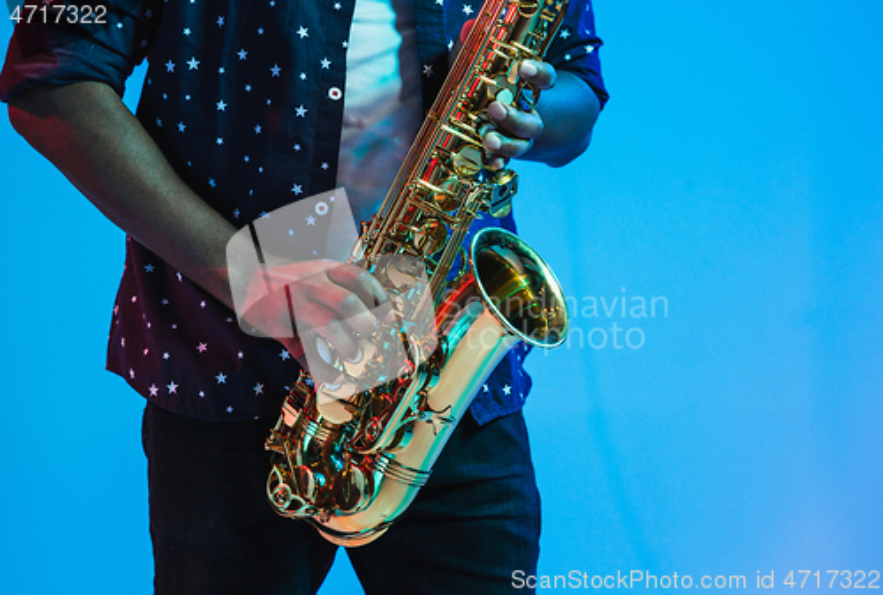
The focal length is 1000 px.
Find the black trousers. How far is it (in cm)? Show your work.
Pixel: (295, 557)
Edge pixels: (150, 511), (539, 525)
Span in pixels = √((539 − 150)² + (525 − 511)²) = 389 px
Actual span ≈ 39.0 cm
Distance from the camera = focal length × actual span ÷ span in pixels = 1000 × 39.0 ÷ 389 = 100.3 cm
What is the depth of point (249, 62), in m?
0.980
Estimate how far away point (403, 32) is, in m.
1.010
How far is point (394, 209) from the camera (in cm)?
101.0
